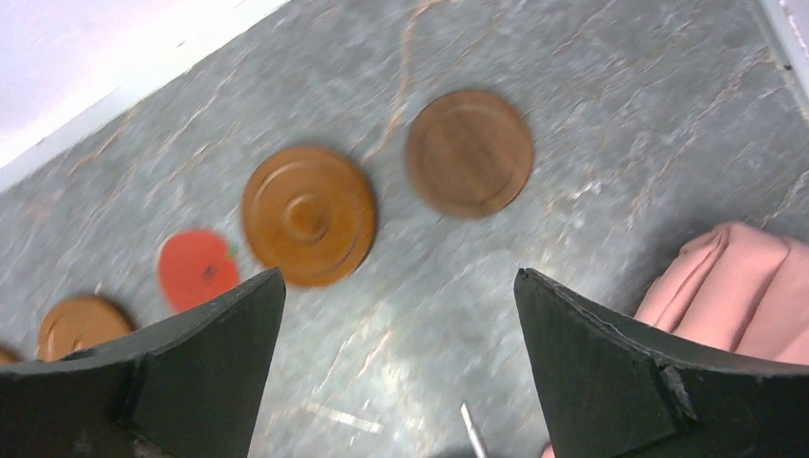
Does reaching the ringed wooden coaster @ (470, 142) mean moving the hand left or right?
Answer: For alignment with the ringed wooden coaster @ (470, 142), the direction of travel is right.
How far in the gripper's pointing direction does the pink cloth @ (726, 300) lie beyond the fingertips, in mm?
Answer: The gripper's remaining advance to be level with the pink cloth @ (726, 300) is 34 millimeters.
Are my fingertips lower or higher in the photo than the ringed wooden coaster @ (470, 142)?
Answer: The fingertips are lower in the photo.
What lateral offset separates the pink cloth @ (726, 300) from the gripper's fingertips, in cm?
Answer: I need to move sideways to line up with the pink cloth @ (726, 300), and the move is 18.4 centimeters to the right.
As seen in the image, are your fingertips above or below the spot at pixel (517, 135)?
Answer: In the image, the fingertips are below the spot at pixel (517, 135).
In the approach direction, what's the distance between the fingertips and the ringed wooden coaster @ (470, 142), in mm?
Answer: The forward distance from the fingertips along the gripper's pointing direction to the ringed wooden coaster @ (470, 142) is 149 millimeters.
